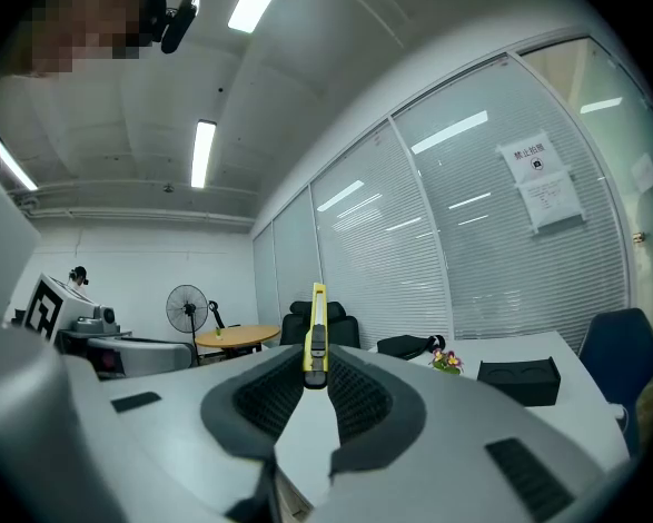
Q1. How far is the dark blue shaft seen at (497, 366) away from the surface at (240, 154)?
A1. Dark blue shaft not found.

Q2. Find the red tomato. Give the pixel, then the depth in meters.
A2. No red tomato in this image.

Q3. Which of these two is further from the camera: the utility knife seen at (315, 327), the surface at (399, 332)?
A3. The surface at (399, 332).

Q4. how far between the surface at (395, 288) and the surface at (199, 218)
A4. Around 3.23 m.

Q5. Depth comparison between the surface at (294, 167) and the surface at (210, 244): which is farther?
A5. The surface at (210, 244).

